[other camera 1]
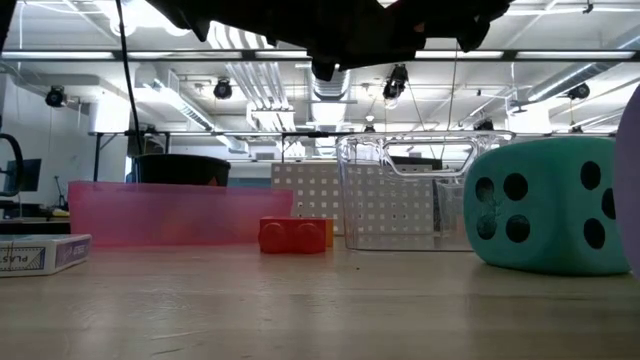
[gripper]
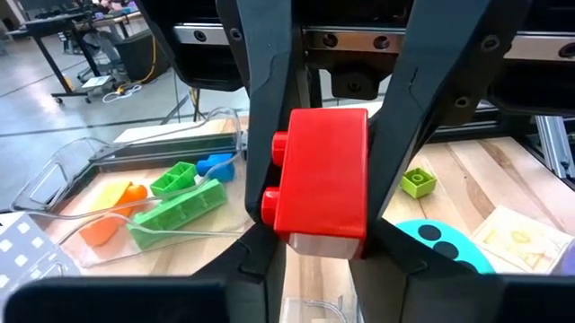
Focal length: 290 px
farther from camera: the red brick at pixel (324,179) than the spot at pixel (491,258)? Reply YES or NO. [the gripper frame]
NO
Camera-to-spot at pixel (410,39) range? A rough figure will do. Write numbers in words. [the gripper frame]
eight centimetres
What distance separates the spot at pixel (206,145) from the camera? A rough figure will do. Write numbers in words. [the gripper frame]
fifty-four centimetres
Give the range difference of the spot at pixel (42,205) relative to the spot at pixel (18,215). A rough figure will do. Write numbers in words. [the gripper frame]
twelve centimetres
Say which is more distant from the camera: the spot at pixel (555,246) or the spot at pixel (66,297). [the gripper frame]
the spot at pixel (555,246)
